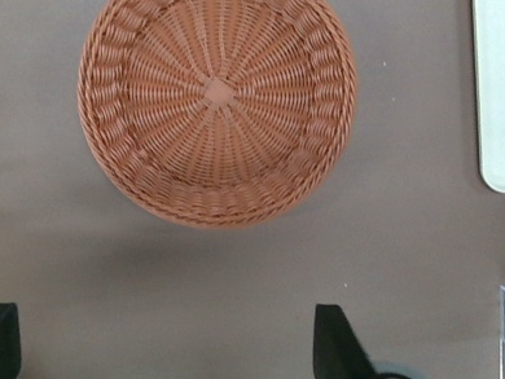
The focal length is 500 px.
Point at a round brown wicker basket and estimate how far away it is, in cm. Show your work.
Position in the image: (218, 80)
Edge pixels: (79, 88), (355, 88)
Size in pixels = 355 - 79 = 276 px
True size ~ 28.9 cm
Depth = focal length * true size / size in pixels = 500 * 28.9 / 276 = 52.4 cm
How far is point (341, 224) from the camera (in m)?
0.614
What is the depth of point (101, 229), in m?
0.612
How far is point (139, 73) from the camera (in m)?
0.568
